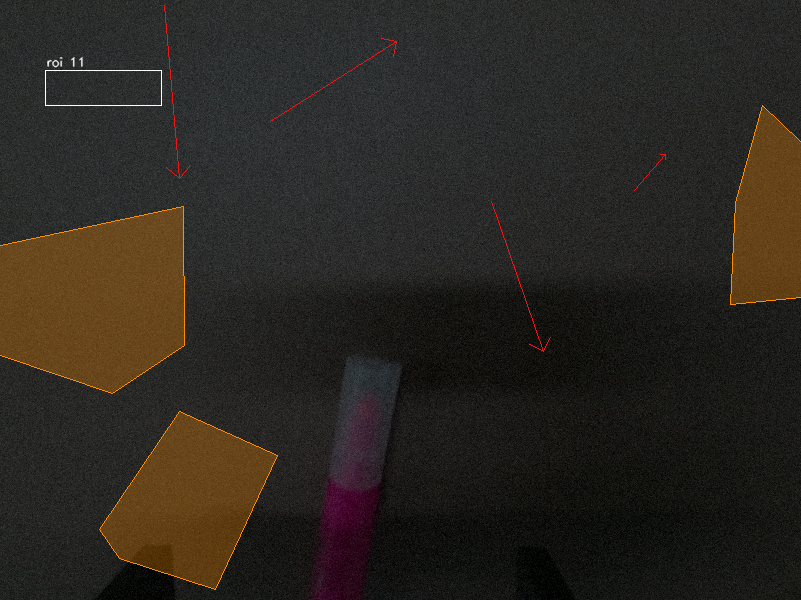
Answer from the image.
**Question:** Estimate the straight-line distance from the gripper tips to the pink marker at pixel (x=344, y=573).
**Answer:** 0.6 cm

